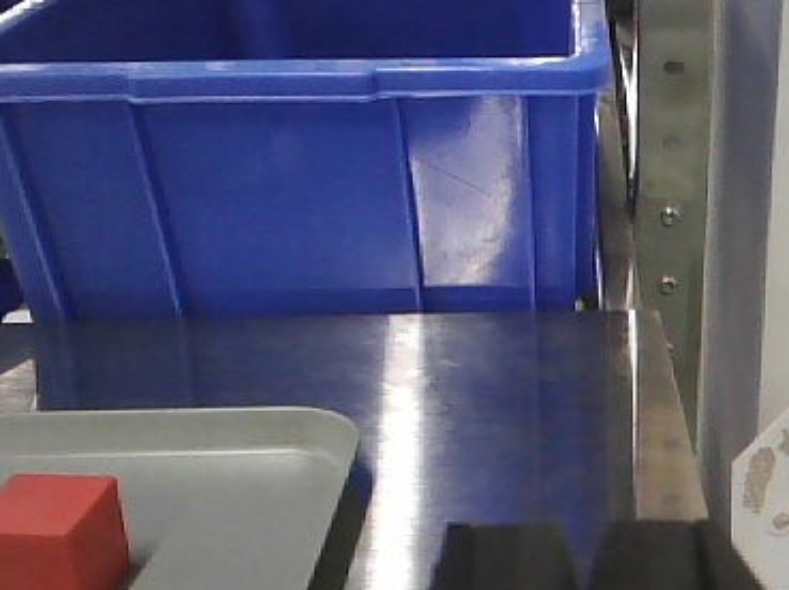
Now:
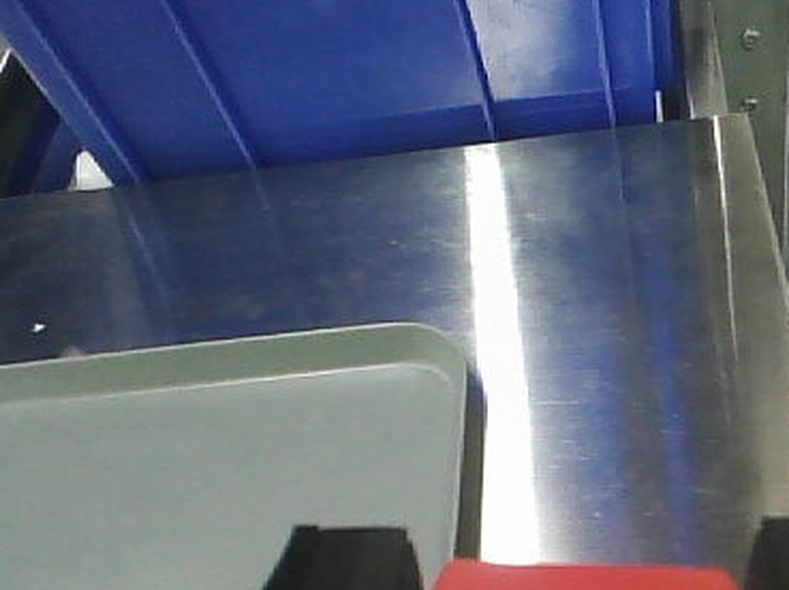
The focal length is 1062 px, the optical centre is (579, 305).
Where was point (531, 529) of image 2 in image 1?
[398, 585]
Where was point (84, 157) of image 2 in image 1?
[16, 311]
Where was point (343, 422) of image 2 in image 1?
[219, 495]
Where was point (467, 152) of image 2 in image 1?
[392, 318]
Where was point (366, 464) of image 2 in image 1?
[235, 527]
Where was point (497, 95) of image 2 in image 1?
[429, 277]
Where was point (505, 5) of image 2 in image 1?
[446, 182]
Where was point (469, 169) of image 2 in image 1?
[391, 328]
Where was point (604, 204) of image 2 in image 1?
[516, 358]
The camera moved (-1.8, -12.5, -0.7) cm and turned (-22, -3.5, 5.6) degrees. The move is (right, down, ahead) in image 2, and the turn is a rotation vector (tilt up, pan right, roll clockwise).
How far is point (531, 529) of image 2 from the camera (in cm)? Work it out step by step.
In image 1: (398, 585)
Lens distortion: small
Corrected for the turn = (398, 585) rotated by (22, 3.5, -5.6) degrees = (476, 183)
Shift in y = 183 - 529 = -346 px
Pixels from centre = 183 - 305 = -122 px
Depth = (focal length × move down - pixels from centre × move ahead) / shift = (1062 × (-12.5) - (-122) × (-0.7)) / (-346) = (-13275 - 85.4) / (-346) = -13360.4 / (-346) = 38.6 cm
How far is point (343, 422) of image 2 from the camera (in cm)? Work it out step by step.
In image 1: (219, 495)
Lens distortion: small
Corrected for the turn = (219, 495) rotated by (22, 3.5, -5.6) degrees = (290, 114)
Shift in y = 114 - 422 = -308 px
Pixels from centre = 114 - 305 = -191 px
Depth = (focal length × move down - pixels from centre × move ahead) / shift = (1062 × (-12.5) - (-191) × (-0.7)) / (-308) = (-13275 - 133.7) / (-308) = -13408.7 / (-308) = 43.5 cm
